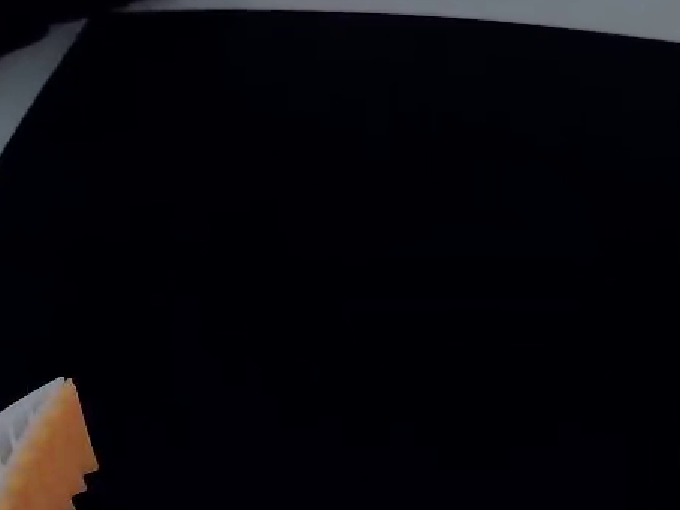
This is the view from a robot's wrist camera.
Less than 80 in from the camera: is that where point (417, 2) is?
yes
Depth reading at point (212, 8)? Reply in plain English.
Measured from the camera, point (212, 8) is 30.8 in away.
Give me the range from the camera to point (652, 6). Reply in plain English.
From the lens, point (652, 6) is about 32.9 in away.
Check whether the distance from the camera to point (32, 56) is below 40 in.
yes
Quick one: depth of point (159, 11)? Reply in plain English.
The camera is separated from point (159, 11) by 29.2 in.
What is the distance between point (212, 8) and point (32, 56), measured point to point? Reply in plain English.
The Euclidean distance from point (212, 8) to point (32, 56) measures 7.5 in.
